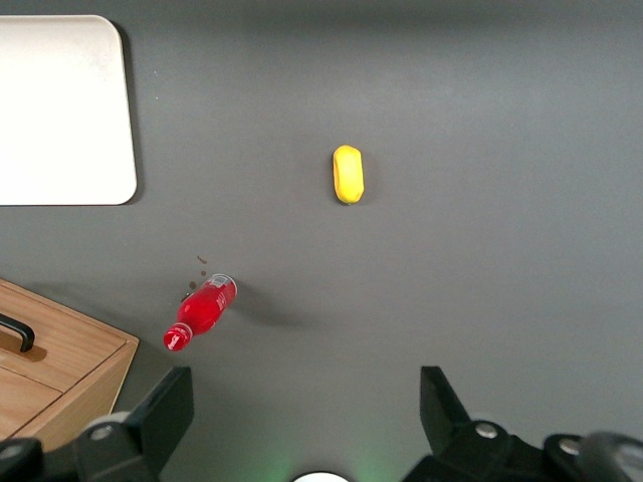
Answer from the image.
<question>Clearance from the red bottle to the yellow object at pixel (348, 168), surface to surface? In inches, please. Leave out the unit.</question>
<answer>8.3</answer>
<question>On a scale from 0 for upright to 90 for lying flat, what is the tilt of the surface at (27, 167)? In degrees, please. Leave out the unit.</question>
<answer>89</answer>
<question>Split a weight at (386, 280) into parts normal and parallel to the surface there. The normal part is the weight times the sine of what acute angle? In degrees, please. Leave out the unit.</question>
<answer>90</answer>
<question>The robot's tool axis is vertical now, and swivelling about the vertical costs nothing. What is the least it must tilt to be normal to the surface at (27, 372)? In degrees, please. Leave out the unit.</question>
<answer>89</answer>
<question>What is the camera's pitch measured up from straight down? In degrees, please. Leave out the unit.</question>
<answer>12</answer>
